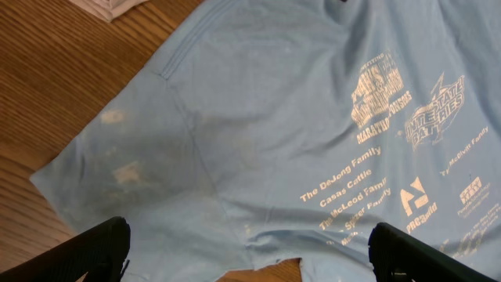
Prompt: What's the approach distance from the fingertips to the T-shirt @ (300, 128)?
Response: 182 millimeters

Prompt: Looking at the image, is the T-shirt situated on the gripper's left or right?
Response: right

